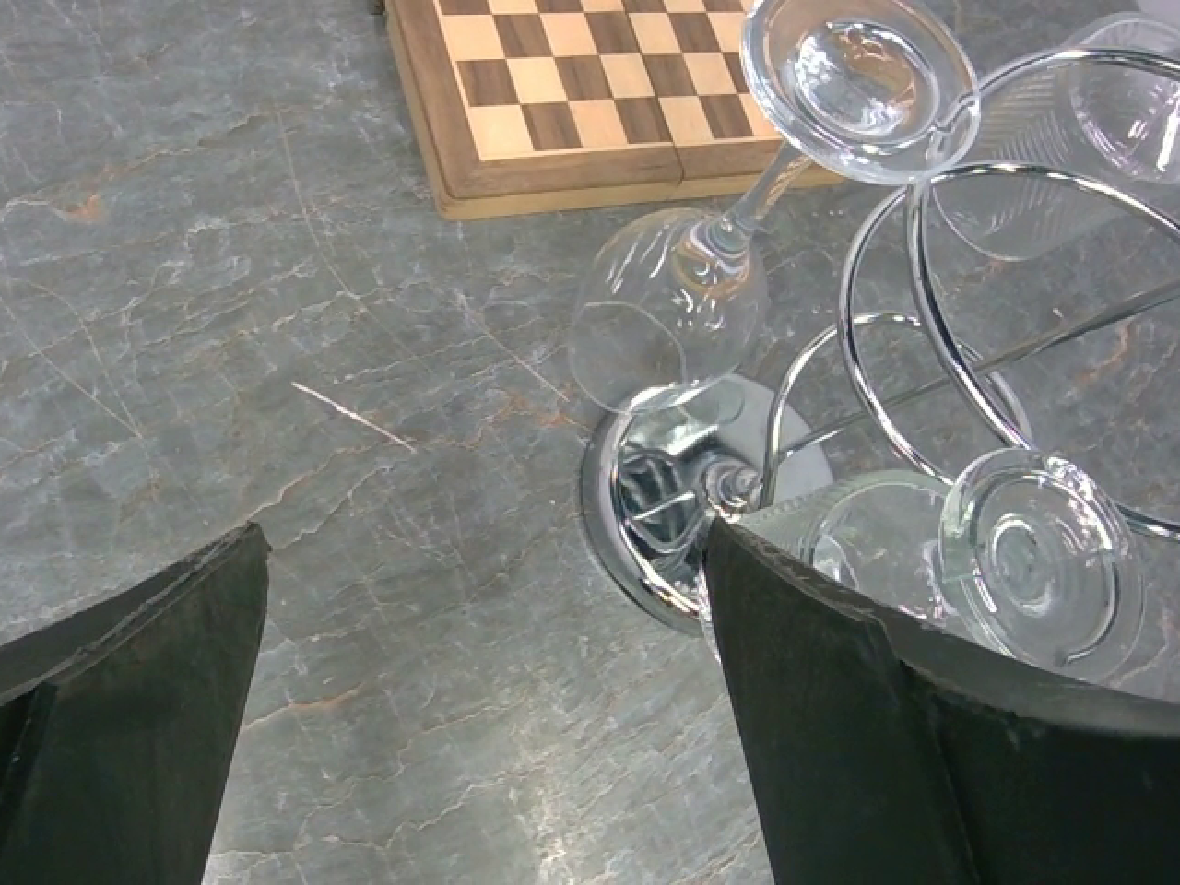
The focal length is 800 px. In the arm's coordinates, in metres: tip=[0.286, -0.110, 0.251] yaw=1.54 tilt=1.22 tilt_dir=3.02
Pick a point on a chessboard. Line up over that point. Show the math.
Chessboard: pixel (585, 109)
Spot straight below the gripper: (362, 647)
Gap right in the image ≈ 0.109 m
Gap up in the image ≈ 0.299 m
Image right, in the arm's axes = (cos(yaw), sin(yaw)) = (cos(1.54), sin(1.54)) = (0.031, 1.000)
Image up, in the arm's axes = (-sin(yaw), cos(yaw)) = (-1.000, 0.031)
Move = gap right × image right + gap up × image up = 0.109 × (0.031, 1.000) + 0.299 × (-1.000, 0.031) = (-0.296, 0.118) m
Target = tip + move = (0.286, -0.110) + (-0.296, 0.118) = (-0.010, 0.008) m
Length of the move = √((-0.296)² + 0.118²) = 0.319 m
Lined up to begin with (within 0.02 m)? 0.319 ≥ 0.02, so no
